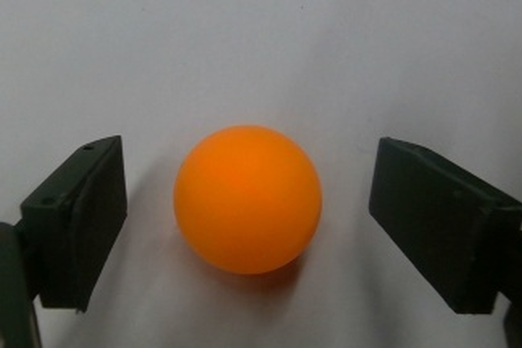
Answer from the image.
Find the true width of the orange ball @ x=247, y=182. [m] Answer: 0.037 metres
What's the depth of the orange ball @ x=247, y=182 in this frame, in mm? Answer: 81 millimetres
